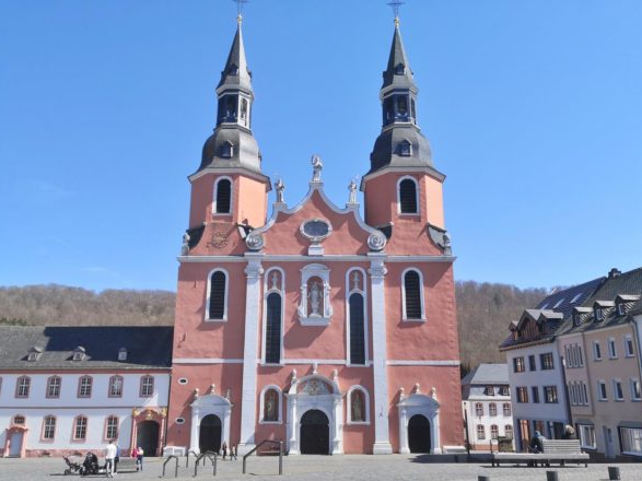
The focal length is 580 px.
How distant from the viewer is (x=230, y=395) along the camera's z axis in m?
32.4

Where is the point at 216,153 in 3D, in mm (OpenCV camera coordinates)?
(-6798, -5632, 37901)

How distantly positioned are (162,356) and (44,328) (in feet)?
30.2

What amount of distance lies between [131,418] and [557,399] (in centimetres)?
2688

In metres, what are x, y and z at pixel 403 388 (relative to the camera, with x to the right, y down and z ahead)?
(4.53, 8.18, 32.26)

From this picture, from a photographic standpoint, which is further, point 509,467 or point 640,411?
point 640,411

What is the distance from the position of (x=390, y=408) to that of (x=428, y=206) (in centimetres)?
1254

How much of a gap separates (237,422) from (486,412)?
37137 millimetres

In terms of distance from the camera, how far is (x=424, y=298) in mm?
33977

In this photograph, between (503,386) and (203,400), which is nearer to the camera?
(203,400)

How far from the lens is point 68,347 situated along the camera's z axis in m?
36.0

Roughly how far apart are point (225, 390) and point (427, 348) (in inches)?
454

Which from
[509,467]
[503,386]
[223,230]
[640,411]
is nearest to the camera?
[509,467]

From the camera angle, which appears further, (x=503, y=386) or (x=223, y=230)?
(x=503, y=386)

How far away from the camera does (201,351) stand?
1301 inches

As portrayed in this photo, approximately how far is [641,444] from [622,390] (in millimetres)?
2921

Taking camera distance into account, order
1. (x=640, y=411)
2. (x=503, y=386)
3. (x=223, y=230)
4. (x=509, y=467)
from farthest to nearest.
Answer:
(x=503, y=386) → (x=223, y=230) → (x=640, y=411) → (x=509, y=467)

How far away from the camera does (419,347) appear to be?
1303 inches

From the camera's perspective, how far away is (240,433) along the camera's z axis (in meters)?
31.7

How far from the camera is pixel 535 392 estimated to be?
1650 inches

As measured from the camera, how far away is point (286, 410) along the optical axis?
105ft

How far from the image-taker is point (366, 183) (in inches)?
1524

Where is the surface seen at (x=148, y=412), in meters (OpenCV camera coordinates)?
(-9.66, 9.63, 32.72)
